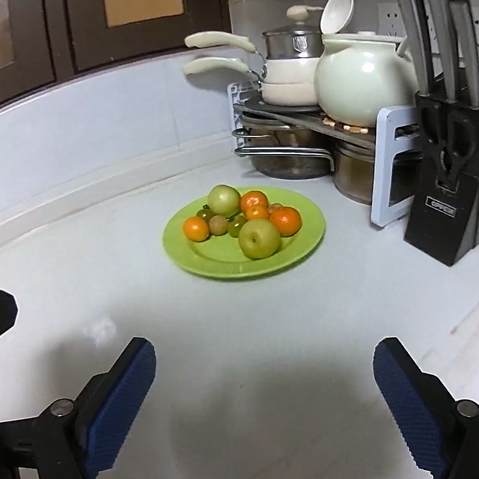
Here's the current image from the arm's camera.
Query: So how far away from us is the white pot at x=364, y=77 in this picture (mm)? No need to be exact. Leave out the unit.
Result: 353
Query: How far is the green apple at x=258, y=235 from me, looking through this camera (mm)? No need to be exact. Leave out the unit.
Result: 377
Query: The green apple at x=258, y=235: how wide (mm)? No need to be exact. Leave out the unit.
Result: 49
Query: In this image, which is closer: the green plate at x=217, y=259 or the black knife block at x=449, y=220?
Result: black knife block
